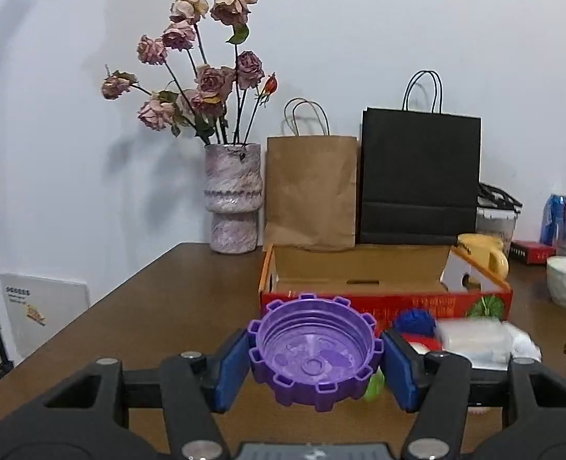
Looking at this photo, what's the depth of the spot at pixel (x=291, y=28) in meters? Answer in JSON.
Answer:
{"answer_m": 0.840}
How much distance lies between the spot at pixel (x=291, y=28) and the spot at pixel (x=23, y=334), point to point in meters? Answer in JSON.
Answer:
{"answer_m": 1.339}
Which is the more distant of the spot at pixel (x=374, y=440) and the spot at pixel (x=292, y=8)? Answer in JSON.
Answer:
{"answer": "spot at pixel (x=292, y=8)"}
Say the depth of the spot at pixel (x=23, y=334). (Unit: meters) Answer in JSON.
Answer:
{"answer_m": 1.158}
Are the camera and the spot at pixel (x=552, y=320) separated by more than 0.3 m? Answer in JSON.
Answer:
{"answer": true}
